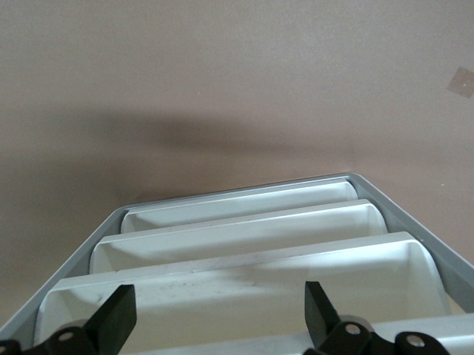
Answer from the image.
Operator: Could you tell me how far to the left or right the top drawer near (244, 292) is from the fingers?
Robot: Right 0.014 meters.
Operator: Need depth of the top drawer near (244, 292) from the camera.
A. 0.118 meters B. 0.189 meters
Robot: B. 0.189 meters
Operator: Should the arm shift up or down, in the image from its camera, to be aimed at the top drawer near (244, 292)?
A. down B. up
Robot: A. down
